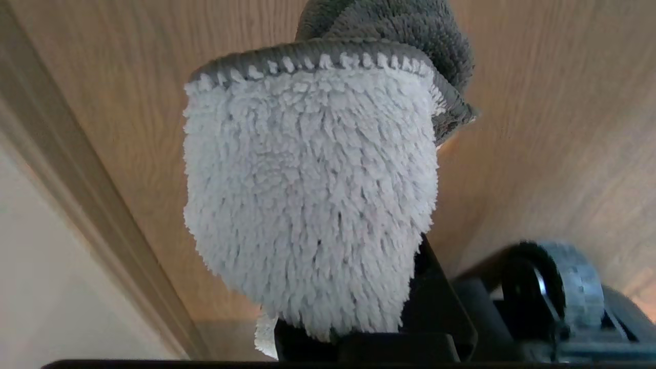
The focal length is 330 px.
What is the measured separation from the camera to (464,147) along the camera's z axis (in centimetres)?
39.0

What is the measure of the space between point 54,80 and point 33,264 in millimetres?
180

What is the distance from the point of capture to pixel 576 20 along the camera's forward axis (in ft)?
0.952

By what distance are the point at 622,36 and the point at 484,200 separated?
22.4cm

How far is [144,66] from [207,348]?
0.716 metres

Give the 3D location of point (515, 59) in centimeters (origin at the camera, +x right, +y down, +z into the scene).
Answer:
(17.9, -12.5, 31.5)

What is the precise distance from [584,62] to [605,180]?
0.193 meters

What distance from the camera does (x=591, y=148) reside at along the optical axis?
1.288 ft

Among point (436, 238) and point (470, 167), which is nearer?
point (470, 167)

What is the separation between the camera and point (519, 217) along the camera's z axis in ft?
1.573

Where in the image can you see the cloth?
(307,205)

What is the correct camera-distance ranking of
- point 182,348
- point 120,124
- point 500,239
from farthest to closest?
point 182,348 → point 500,239 → point 120,124

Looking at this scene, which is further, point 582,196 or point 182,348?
point 182,348

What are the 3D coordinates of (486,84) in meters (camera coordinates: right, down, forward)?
(0.159, -0.106, 0.333)

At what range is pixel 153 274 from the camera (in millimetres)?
533

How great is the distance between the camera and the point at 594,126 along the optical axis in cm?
37.0

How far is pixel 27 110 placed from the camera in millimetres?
296

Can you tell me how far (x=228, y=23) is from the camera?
0.940ft
